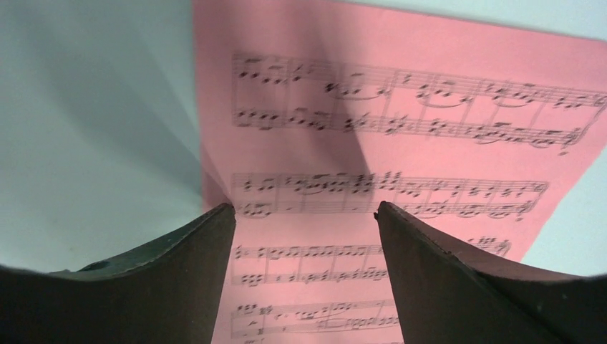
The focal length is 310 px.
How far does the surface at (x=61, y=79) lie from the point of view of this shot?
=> Close to 10.8 cm.
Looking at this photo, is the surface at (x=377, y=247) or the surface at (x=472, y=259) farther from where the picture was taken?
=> It would be the surface at (x=377, y=247).
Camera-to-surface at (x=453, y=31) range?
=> Estimated at 12.0 cm.
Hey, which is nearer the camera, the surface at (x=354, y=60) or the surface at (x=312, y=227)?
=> Going with the surface at (x=354, y=60).
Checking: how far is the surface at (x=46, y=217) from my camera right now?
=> It's roughly 13.6 cm from the lens.
